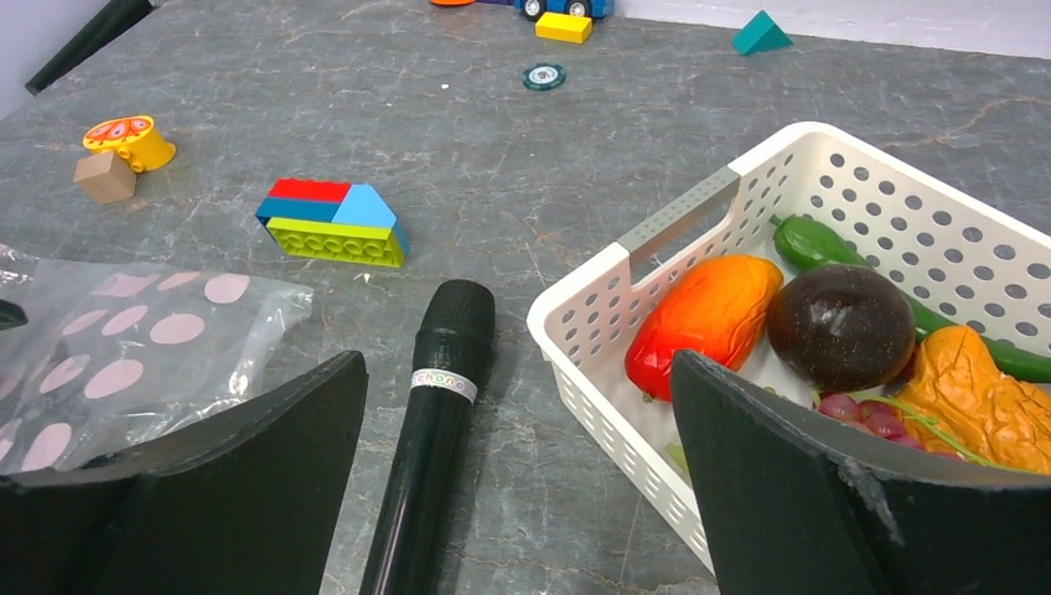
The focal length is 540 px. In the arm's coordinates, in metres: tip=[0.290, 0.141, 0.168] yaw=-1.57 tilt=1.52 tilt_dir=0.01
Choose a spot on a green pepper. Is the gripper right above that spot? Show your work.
Green pepper: at (808, 244)
Going straight down, the gripper lands at: (555, 511)
Offset right in the image: about 0.156 m
Offset up in the image: about 0.136 m
Image right, in the arm's axes = (cos(yaw), sin(yaw)) = (cos(-1.57), sin(-1.57)) = (0.001, -1.000)
Image up, in the arm's axes = (-sin(yaw), cos(yaw)) = (1.000, 0.001)
Move = offset right * image right + offset up * image up = 0.156 * (0.001, -1.000) + 0.136 * (1.000, 0.001) = (0.136, -0.156) m
Target = tip + move = (0.290, 0.141) + (0.136, -0.156) = (0.426, -0.015) m
Distance to move = sqrt(0.136^2 + (-0.156)^2) = 0.207 m
Lined up (within 0.02 m)? 0.207 >= 0.02, so no
